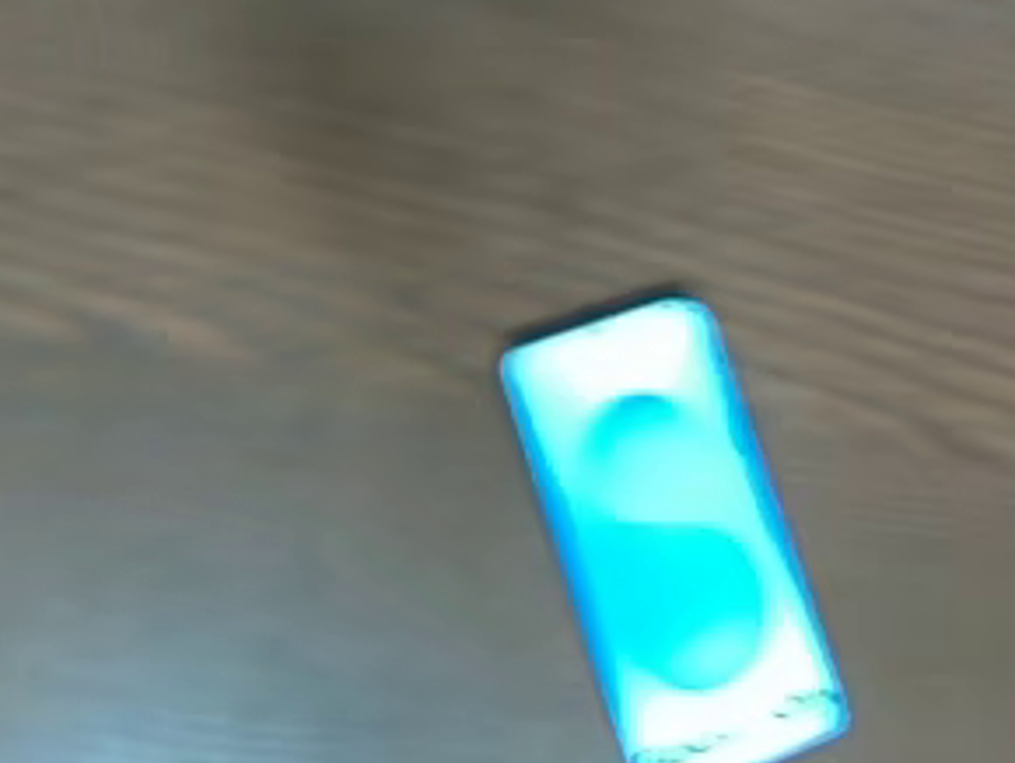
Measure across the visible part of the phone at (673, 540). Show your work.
Physical span ≈ 8.1 cm
Edges: (566, 576), (779, 505)
Apparent span = √((779 − 566)² + (576 − 505)²) = 225 px
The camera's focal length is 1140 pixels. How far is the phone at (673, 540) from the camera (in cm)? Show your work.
Depth = focal length × physical span / apparent span = 1140 × 8.1 / 225 = 41.0 cm
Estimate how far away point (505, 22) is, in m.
0.432
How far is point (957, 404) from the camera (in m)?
0.430
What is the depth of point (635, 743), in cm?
37.5
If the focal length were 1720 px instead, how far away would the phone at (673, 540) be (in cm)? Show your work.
Depth = focal length × physical span / apparent span = 1720 × 8.1 / 225 = 61.9 cm
